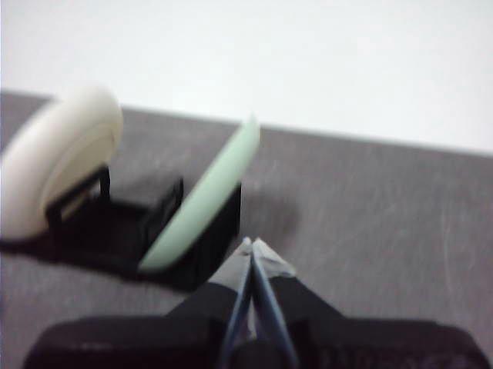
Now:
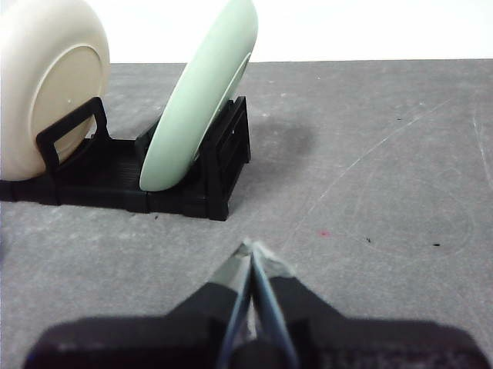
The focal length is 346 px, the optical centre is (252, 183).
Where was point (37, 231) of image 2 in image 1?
[34, 291]
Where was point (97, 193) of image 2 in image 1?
[94, 260]
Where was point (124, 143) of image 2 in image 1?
[123, 205]
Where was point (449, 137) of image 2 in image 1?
[419, 232]
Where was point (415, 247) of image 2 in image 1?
hidden
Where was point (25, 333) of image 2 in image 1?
out of view
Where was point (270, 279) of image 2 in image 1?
on the gripper
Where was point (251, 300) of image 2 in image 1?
on the gripper
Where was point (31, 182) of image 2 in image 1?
[34, 242]
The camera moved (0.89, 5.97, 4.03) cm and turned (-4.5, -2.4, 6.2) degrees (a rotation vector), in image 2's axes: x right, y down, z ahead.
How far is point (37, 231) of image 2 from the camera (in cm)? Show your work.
Same point in image 1: (34, 291)
Lens distortion: small
Without the rotation = (34, 291) rotated by (4.5, 2.4, -6.2) degrees = (69, 281)
Shift in y = 281 - 231 = 50 px
Pixels from centre = 281 - 183 = 98 px
Depth = (focal length · move down - pixels from centre · move ahead) / shift = (346 · 5.97 - 98 · 4.03) / 50 = (2065.62 - 394.94) / 50 = 1670.68 / 50 = 33.4 cm
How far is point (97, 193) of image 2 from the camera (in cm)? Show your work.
Same point in image 1: (94, 260)
Lens distortion: small
Without the rotation = (94, 260) rotated by (4.5, 2.4, -6.2) degrees = (121, 246)
Shift in y = 246 - 193 = 53 px
Pixels from centre = 246 - 183 = 63 px
Depth = (focal length · move down - pixels from centre · move ahead) / shift = (346 · 5.97 - 63 · 4.03) / 53 = (2065.62 - 253.89) / 53 = 1811.73 / 53 = 34.2 cm
